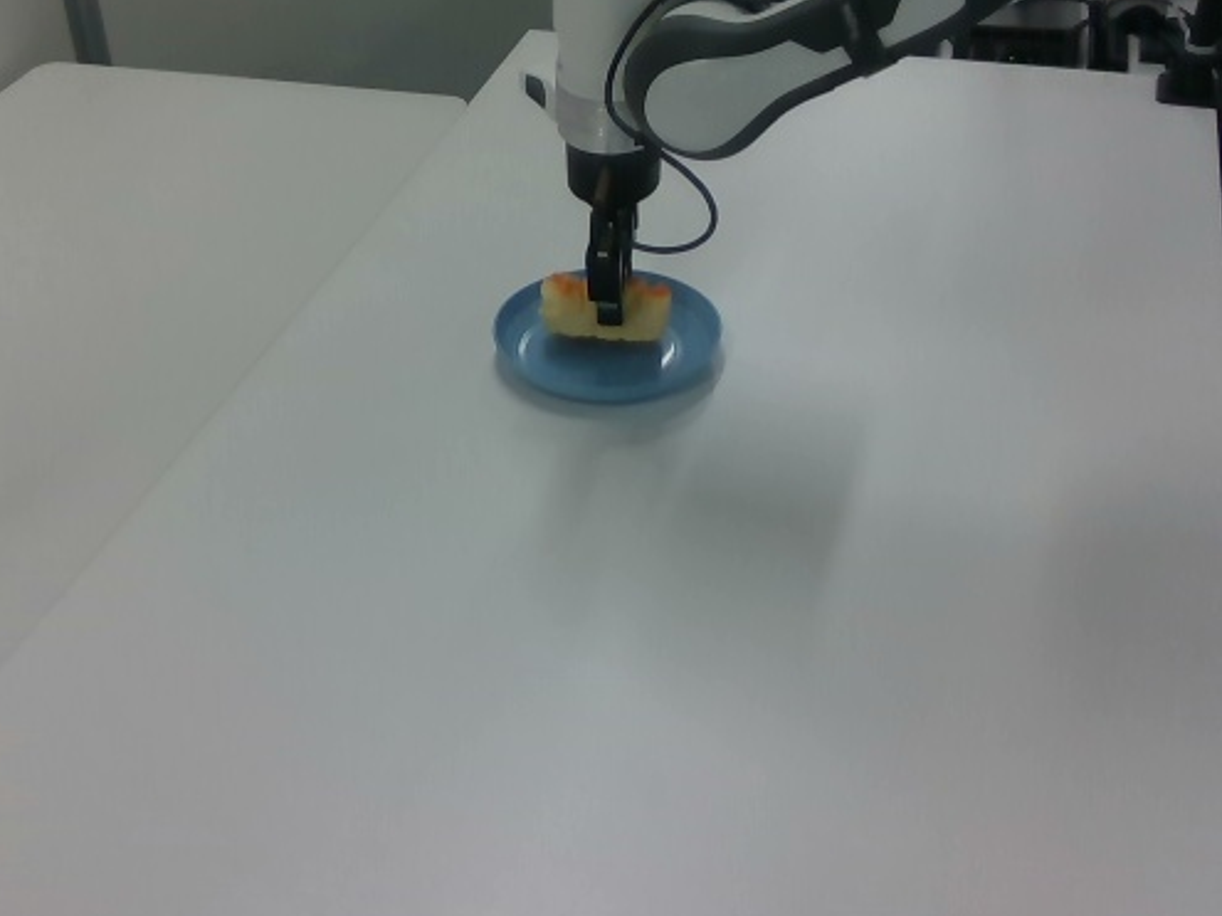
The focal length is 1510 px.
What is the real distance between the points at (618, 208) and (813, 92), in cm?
23.9
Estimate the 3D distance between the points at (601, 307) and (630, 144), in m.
0.164
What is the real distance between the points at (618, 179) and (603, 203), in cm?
2.6
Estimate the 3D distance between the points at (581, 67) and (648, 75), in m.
0.118
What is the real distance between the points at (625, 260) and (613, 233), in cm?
3.4
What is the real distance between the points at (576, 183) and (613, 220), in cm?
4.2
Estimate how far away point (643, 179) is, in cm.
117.1
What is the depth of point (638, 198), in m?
1.182
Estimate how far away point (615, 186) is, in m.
1.169
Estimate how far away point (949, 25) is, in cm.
92.4
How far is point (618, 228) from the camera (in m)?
1.193
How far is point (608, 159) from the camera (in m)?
1.171
